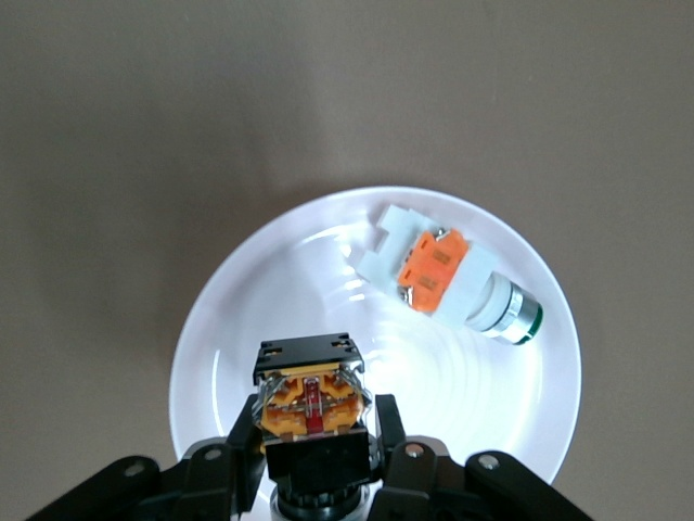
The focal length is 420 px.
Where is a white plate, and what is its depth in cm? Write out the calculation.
Location: (478, 393)
Endpoints: (189, 315), (577, 341)
Size in pixels = sqrt((577 - 189)^2 + (341 - 315)^2) = 389 px
Real size ≈ 17.2 cm
Depth = focal length * real size / size in pixels = 420 * 17.2 / 389 = 18.6 cm
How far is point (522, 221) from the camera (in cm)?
20.2
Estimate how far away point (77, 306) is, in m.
0.18
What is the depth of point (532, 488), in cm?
9.7
